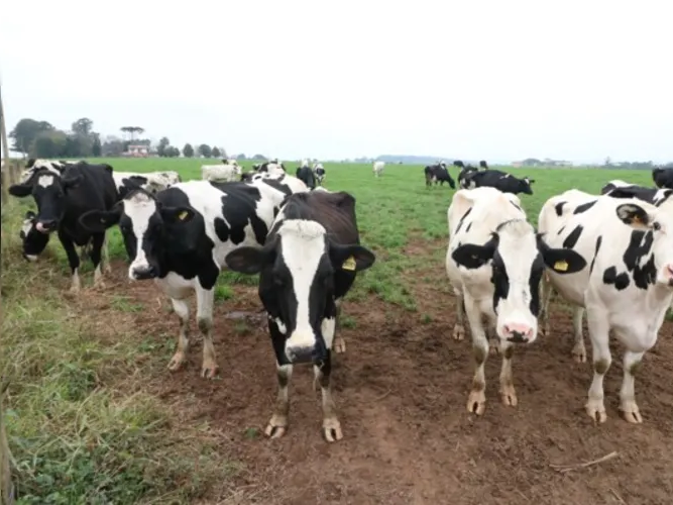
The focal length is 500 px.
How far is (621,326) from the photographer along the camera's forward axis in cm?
438

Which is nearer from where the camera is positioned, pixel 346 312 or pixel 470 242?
pixel 470 242

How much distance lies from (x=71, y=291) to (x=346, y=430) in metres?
5.69

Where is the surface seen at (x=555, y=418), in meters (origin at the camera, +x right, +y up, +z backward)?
(2.13, -1.62, -4.64)

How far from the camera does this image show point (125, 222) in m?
5.44

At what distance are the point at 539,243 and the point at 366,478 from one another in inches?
99.0

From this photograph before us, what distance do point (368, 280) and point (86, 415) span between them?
212 inches

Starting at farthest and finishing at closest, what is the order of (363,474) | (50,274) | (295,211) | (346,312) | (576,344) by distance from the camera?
(50,274) → (346,312) → (576,344) → (295,211) → (363,474)

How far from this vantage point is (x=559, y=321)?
278 inches

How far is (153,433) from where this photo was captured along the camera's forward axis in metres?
4.36

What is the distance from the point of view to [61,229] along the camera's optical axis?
8.64 meters

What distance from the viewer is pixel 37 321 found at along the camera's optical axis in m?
5.96

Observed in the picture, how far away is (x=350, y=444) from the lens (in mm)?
4414

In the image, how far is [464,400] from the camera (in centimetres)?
502

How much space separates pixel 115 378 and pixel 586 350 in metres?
5.47

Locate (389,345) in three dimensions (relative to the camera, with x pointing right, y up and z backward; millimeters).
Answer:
(702, -1196, -6373)

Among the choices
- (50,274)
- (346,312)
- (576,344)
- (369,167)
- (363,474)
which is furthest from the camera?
(369,167)

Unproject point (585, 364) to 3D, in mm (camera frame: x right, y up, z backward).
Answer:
(3009, -1348, -5703)

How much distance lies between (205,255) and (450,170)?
4282 cm

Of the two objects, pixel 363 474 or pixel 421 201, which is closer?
pixel 363 474

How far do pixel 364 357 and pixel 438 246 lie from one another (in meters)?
6.63

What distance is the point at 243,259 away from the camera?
4.35m

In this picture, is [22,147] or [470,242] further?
[22,147]
